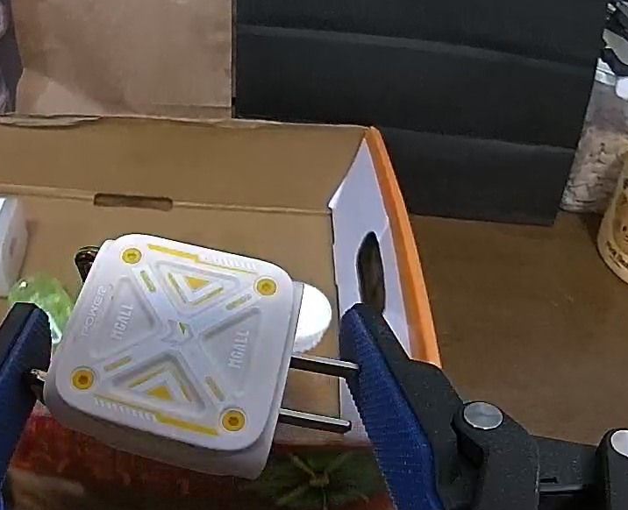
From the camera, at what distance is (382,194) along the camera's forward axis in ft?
0.951

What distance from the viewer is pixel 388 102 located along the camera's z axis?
0.348 meters

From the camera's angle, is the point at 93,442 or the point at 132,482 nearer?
the point at 93,442

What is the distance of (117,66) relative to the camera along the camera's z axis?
1.224 feet

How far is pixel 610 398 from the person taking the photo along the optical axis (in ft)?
0.886

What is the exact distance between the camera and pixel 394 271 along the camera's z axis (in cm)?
25.0

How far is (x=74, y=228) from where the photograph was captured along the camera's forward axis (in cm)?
33.8

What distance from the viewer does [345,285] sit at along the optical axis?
12.05 inches

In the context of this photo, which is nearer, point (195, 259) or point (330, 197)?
point (195, 259)

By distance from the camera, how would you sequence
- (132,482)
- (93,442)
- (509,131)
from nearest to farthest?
1. (93,442)
2. (132,482)
3. (509,131)

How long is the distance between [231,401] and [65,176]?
322 mm

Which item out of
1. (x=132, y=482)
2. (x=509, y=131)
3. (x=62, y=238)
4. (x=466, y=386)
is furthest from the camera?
(x=509, y=131)

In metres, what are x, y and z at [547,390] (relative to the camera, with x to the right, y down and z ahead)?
(0.132, 0.078, 0.274)

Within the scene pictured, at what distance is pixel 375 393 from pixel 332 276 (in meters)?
0.233

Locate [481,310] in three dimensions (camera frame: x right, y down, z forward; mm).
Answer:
(104, 36, 321)

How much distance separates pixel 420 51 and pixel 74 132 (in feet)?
0.787

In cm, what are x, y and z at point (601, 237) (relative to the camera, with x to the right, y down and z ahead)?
(22.3, -0.5, 37.4)

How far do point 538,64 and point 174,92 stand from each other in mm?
266

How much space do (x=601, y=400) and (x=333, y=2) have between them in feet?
0.944

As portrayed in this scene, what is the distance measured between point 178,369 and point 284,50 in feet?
0.927

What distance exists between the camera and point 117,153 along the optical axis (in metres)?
0.345

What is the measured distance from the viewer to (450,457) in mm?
76

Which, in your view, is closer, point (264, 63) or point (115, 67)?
point (264, 63)
